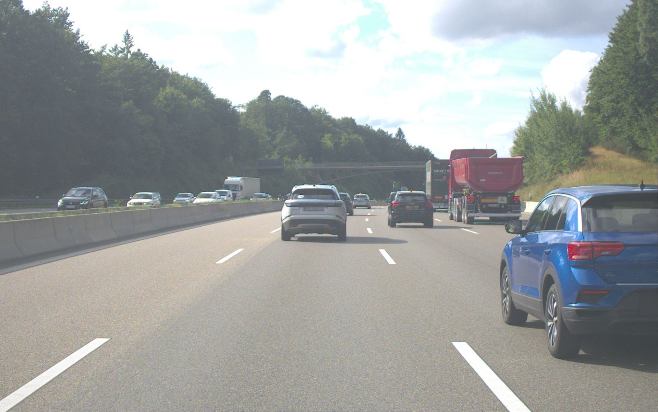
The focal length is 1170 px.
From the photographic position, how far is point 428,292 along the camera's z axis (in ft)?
56.9

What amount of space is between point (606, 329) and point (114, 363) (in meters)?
4.20

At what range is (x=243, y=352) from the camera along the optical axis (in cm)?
1093

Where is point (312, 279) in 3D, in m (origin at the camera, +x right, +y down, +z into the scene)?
(-0.23, 1.29, 19.57)

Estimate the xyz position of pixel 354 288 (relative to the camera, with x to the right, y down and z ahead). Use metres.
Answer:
(0.43, 1.31, 18.03)

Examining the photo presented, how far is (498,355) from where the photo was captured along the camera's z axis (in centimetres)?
1096

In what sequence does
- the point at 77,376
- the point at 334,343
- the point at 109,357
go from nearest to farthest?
the point at 77,376 < the point at 109,357 < the point at 334,343

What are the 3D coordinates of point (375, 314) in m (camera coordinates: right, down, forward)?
(0.60, 1.36, 14.38)

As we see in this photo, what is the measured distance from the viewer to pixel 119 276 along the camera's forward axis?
20.1 m

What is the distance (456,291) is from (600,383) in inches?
328

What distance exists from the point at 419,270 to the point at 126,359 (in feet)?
39.0

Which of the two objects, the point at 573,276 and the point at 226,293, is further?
the point at 226,293

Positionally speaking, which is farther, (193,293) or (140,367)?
(193,293)

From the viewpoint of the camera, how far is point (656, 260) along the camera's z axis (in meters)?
8.50

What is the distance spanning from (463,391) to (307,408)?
136 centimetres

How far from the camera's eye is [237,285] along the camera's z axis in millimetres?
18599

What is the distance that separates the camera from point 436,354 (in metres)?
10.9

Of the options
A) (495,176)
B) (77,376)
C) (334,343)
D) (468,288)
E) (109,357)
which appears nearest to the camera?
(77,376)

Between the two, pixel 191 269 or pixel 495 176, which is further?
pixel 495 176

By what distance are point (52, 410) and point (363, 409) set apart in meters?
2.13

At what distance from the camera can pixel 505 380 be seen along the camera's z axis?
9420mm

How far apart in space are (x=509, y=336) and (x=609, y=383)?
125 inches

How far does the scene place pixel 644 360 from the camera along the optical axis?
30.1 ft
